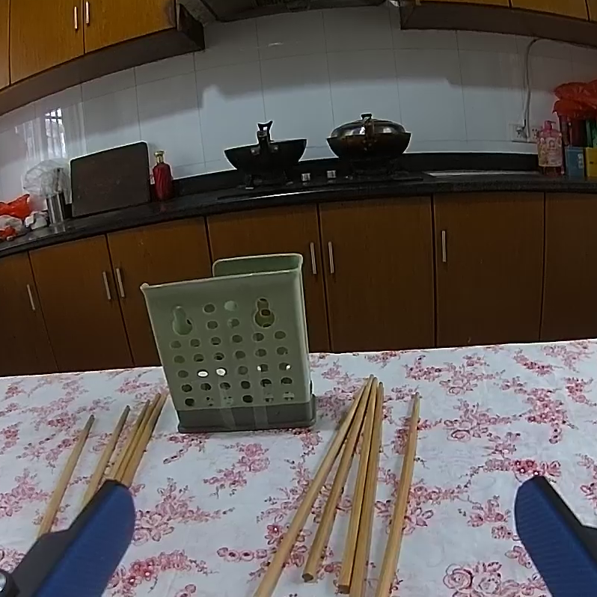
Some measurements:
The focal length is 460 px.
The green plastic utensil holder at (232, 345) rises 139 mm from the table.
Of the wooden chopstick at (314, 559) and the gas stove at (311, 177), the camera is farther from the gas stove.
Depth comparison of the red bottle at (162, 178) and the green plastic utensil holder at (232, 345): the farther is the red bottle.
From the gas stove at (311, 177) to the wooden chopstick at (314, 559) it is 1583 mm.
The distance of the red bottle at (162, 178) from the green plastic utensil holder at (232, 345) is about 1783 mm.
